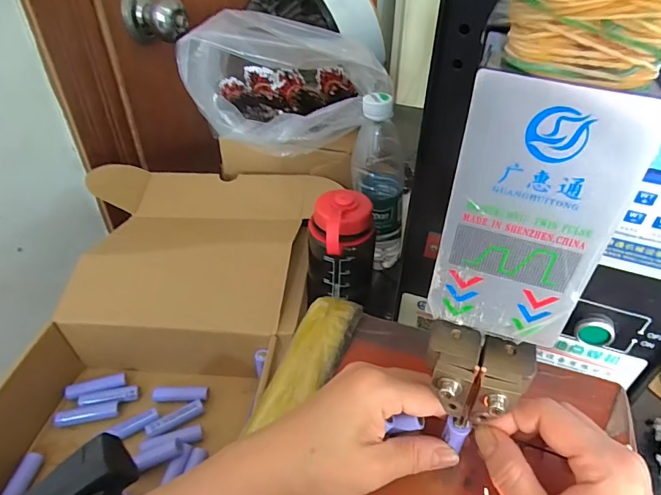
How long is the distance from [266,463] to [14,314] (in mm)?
502

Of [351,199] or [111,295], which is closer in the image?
[351,199]

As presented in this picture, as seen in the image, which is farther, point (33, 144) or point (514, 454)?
point (33, 144)

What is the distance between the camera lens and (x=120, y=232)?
1.767 feet

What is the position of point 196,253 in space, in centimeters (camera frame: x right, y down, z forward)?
(-18.6, 0.9, 64.3)

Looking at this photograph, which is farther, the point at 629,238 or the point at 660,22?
the point at 629,238

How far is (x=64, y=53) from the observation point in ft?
1.752

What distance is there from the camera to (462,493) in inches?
10.12

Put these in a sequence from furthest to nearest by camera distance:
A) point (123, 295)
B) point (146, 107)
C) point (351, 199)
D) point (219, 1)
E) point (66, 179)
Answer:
point (219, 1) → point (146, 107) → point (66, 179) → point (123, 295) → point (351, 199)

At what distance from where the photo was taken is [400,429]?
254 mm

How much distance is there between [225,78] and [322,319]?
42.7cm

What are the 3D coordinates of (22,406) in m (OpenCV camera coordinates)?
(-0.258, 0.135, 0.399)

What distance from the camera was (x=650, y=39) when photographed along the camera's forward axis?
0.129m

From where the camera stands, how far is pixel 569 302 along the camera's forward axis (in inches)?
7.44

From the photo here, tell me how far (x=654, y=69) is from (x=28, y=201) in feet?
2.066

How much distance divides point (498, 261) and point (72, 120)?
564 millimetres

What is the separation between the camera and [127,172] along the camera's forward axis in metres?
0.566

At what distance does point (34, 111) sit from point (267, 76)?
0.945 ft

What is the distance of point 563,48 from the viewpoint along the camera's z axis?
0.463 ft

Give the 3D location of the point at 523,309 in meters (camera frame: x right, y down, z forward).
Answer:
(0.094, 0.031, 0.203)

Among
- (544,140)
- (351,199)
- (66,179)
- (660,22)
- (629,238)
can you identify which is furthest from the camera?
(66,179)

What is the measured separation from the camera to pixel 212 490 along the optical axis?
0.227 meters

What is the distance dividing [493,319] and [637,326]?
200 millimetres
